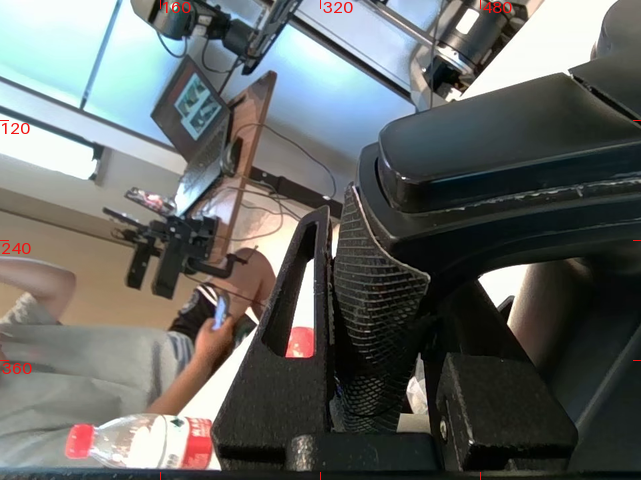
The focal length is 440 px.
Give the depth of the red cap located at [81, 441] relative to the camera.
About 0.46 m from the camera.
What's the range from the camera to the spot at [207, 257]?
Approximately 1.09 m.
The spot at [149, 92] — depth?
1.47 m.
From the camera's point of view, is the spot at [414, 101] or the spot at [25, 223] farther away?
I'd go with the spot at [25, 223].
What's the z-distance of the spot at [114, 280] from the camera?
The spot at [114, 280] sits about 2.70 m away.
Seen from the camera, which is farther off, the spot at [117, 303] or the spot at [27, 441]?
The spot at [117, 303] is the farther one.
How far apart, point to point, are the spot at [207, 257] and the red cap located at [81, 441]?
I get 0.66 m.
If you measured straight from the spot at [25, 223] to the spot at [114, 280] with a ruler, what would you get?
It comes to 0.64 m.
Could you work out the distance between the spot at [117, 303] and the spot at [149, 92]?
My estimate is 1.54 m.
